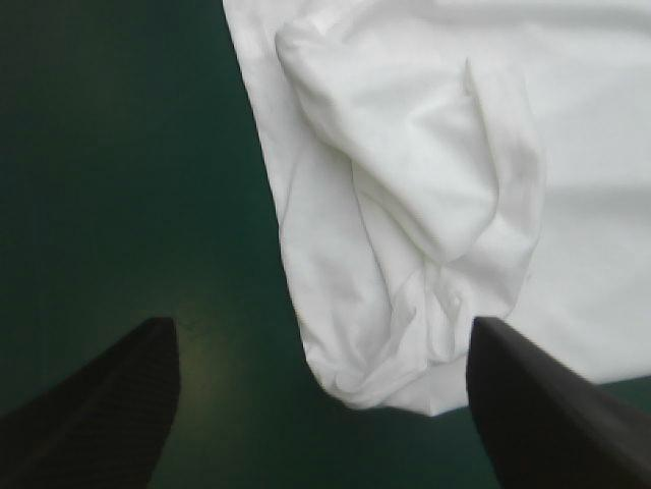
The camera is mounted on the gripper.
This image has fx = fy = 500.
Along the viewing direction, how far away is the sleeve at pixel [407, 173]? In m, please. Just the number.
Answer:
0.269
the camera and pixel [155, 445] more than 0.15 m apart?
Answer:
no
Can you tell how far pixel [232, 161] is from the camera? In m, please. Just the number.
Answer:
0.330
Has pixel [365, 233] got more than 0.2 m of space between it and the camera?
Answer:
yes
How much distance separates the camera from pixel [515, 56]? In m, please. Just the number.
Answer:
0.314
